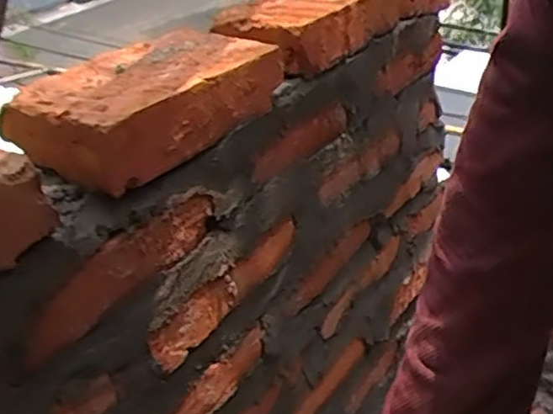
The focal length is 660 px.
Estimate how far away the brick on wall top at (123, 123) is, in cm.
47.5
